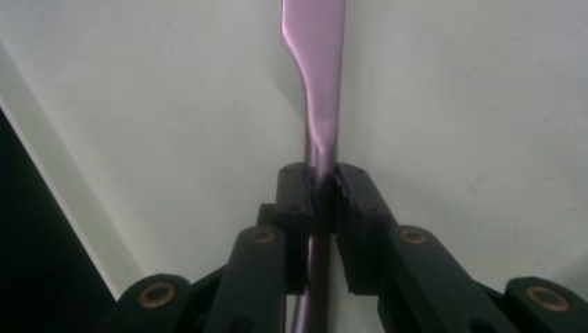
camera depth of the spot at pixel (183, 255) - 13.3 cm.
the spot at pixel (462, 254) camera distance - 10.7 cm.
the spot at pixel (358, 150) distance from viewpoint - 11.7 cm.
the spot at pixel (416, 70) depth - 11.3 cm.
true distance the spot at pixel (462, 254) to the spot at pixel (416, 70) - 7.0 cm.
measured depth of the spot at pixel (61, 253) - 14.8 cm.
